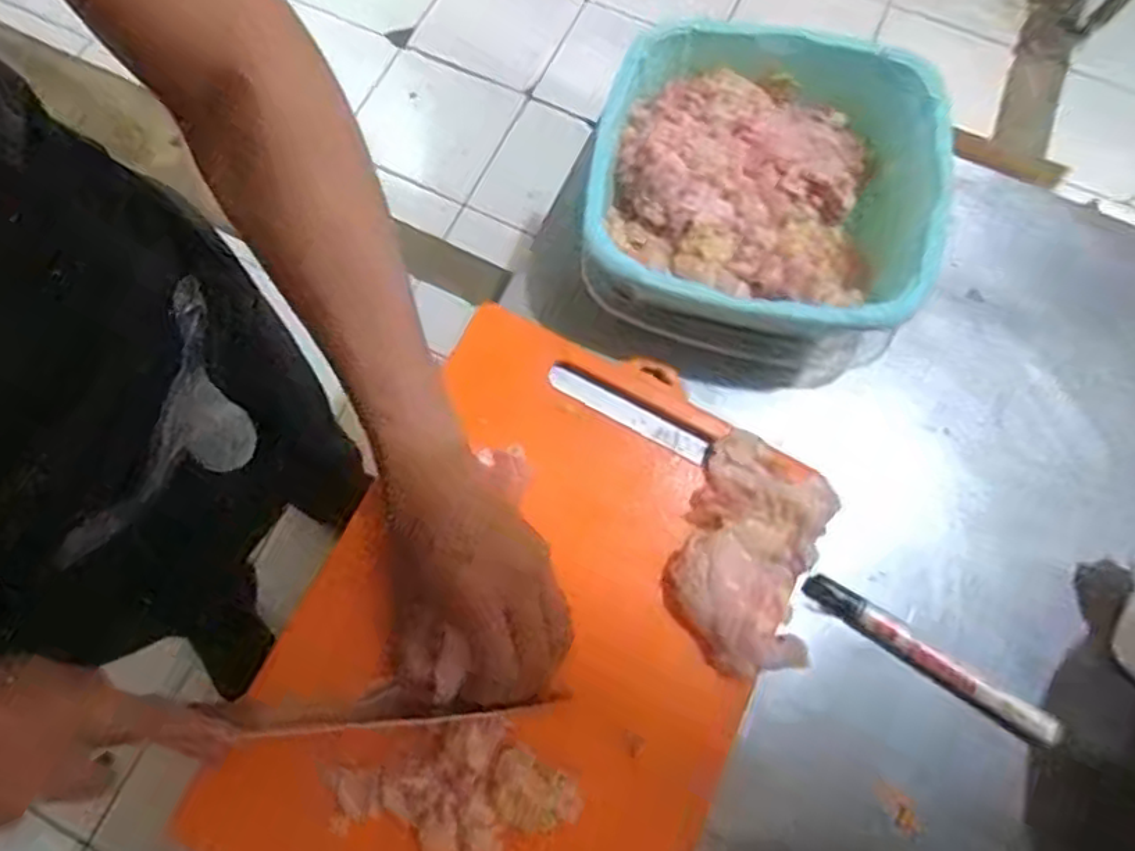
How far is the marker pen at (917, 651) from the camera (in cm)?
44.1
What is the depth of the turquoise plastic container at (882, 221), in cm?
49.9
